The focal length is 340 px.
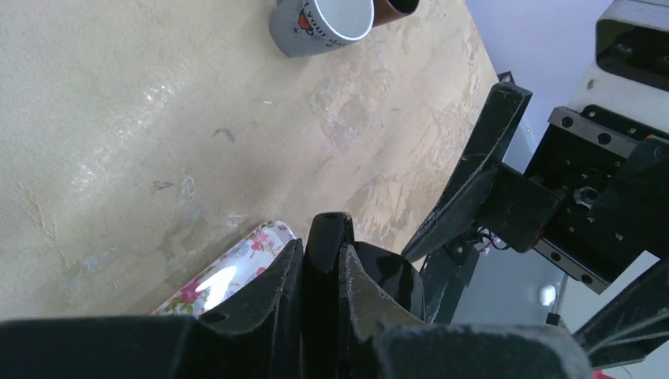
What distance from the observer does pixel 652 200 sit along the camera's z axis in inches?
6.27

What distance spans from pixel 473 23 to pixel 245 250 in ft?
1.821

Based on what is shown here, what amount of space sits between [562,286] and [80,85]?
1.052 m

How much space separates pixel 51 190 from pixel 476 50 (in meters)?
0.629

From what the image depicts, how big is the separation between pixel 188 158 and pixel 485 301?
559mm

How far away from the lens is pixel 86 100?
23.7cm

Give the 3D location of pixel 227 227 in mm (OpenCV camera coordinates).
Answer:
(-101, 31, 306)

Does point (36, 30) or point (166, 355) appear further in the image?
point (36, 30)

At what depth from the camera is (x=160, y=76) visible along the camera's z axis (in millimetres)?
268

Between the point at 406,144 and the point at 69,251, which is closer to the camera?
the point at 69,251

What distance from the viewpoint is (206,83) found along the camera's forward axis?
292 mm

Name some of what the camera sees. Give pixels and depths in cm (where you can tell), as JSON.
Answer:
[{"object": "grey mug", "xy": [319, 19], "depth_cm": 26.5}, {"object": "brown cup", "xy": [395, 7]}]

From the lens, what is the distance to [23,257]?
0.710ft

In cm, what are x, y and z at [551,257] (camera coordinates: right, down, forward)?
(13.4, 4.1, 21.4)

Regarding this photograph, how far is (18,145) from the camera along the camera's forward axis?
214 millimetres

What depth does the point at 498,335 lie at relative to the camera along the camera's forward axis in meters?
0.033

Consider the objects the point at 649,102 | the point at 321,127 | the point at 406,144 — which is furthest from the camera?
the point at 406,144

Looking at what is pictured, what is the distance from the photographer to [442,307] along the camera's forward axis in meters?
0.524
